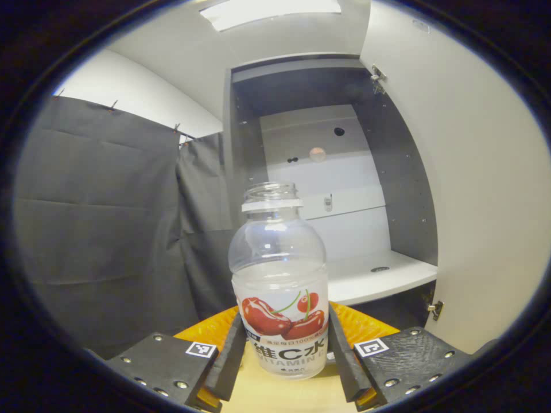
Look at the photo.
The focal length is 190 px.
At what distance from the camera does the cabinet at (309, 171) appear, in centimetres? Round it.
52
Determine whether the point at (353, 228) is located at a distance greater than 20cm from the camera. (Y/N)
Y
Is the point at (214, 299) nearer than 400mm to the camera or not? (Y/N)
N
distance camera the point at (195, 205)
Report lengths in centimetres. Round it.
91
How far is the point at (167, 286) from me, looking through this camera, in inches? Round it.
32
